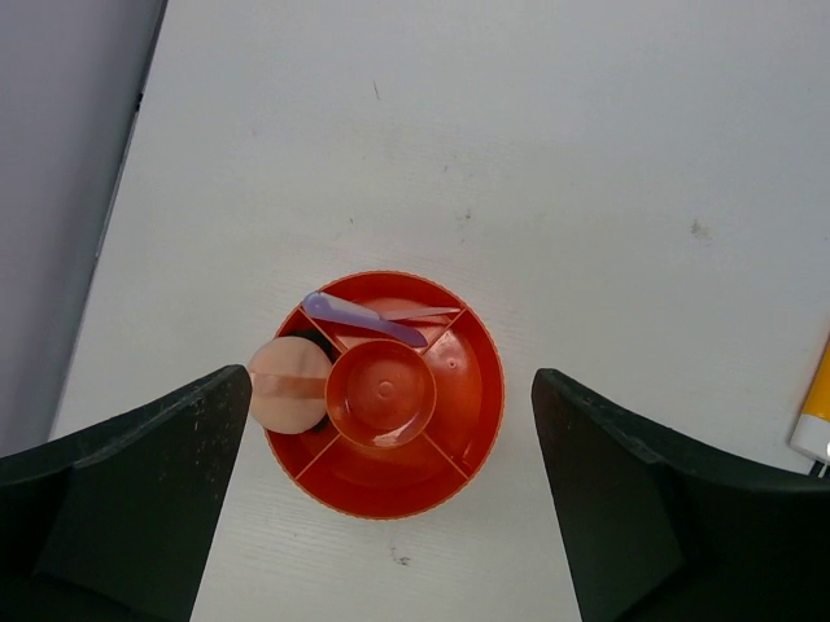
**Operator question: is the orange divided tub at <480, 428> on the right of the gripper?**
yes

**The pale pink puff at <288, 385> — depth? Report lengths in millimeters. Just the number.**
295

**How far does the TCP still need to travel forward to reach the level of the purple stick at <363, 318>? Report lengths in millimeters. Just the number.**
120

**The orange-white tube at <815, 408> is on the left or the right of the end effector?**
right

